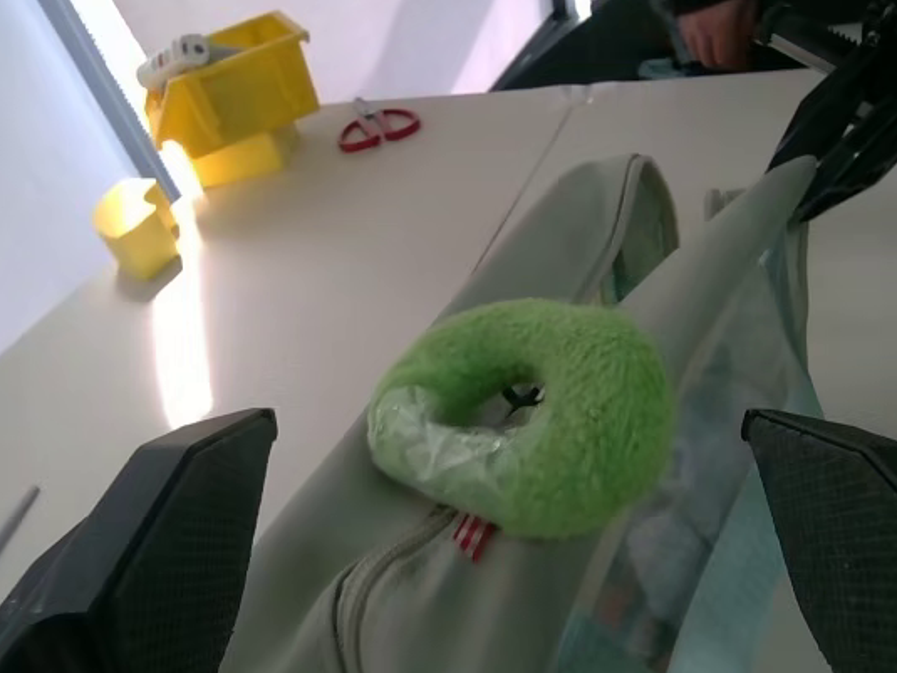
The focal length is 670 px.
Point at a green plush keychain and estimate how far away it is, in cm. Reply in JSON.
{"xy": [557, 475], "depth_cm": 11.2}
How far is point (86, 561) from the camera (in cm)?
6.1
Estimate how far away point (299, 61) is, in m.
0.65
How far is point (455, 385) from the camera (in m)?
0.14
